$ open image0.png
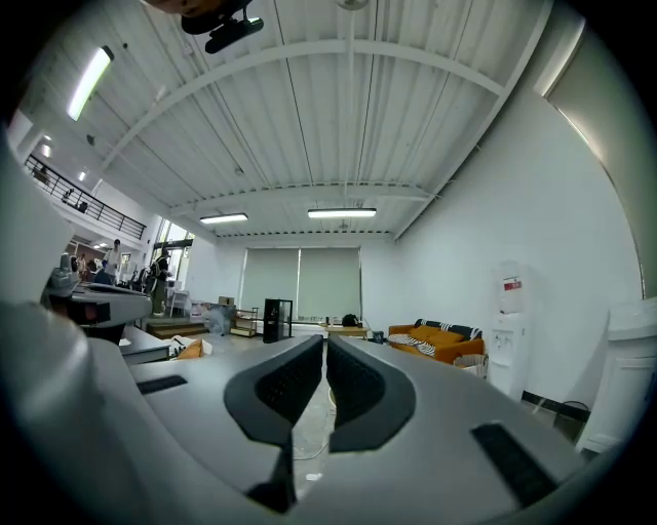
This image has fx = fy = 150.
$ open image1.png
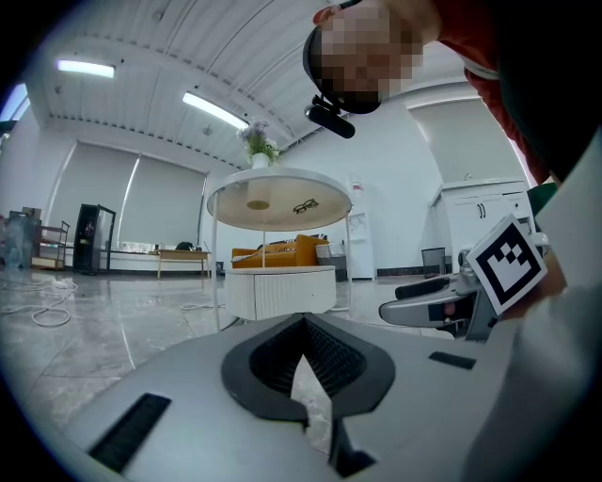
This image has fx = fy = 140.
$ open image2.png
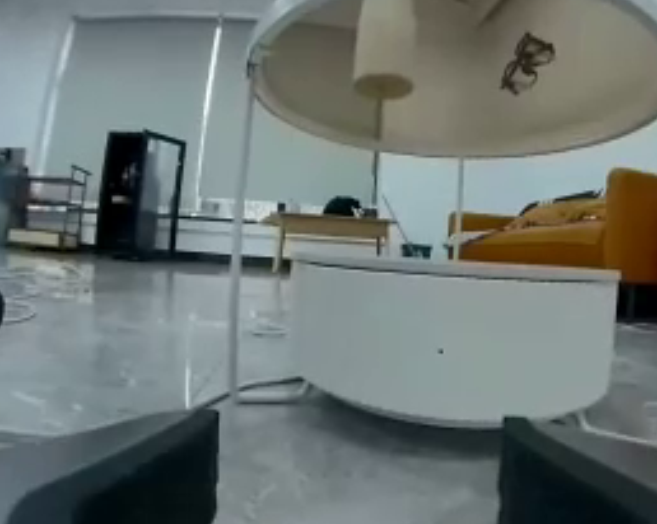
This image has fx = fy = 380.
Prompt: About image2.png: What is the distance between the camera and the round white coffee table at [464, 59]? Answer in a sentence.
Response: The distance from the camera to the round white coffee table at [464, 59] comes out to 0.44 m.

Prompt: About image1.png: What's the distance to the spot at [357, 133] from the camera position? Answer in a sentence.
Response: Seen from the camera, the spot at [357, 133] lies at a depth of 1.94 m.

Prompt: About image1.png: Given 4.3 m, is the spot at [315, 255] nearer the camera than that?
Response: yep

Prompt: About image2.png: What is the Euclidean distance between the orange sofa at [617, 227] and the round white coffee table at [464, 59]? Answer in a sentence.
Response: As the crow flies, the orange sofa at [617, 227] to the round white coffee table at [464, 59] is 1.06 m.

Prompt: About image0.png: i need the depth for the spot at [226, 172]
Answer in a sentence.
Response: Looking through the camera, the spot at [226, 172] is about 2.07 m away.

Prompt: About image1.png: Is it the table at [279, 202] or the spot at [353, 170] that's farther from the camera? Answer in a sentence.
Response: Of the table at [279, 202] and the spot at [353, 170], the more distant from the viewpoint is the spot at [353, 170].

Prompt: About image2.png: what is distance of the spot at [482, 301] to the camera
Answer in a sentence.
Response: In camera coordinates, the spot at [482, 301] has a depth of 0.32 m.

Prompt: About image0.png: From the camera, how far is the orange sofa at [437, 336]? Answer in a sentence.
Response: The orange sofa at [437, 336] appears at a camera distance of 1.80 m.

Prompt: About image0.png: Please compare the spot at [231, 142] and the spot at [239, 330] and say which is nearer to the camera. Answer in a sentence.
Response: Of the spot at [231, 142] and the spot at [239, 330], the lower depth value goes to the spot at [231, 142].

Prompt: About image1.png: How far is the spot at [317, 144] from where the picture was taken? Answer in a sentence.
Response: The depth of the spot at [317, 144] is 2.43 m.

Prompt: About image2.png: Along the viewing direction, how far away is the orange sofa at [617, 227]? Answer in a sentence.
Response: The estimated depth of the orange sofa at [617, 227] from the camera is 1.11 m.

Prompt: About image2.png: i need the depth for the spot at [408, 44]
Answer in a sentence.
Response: The z-distance from the camera to the spot at [408, 44] is 0.41 m.

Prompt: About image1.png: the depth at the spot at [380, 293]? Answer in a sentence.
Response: From the lens, the spot at [380, 293] is about 0.84 m away.

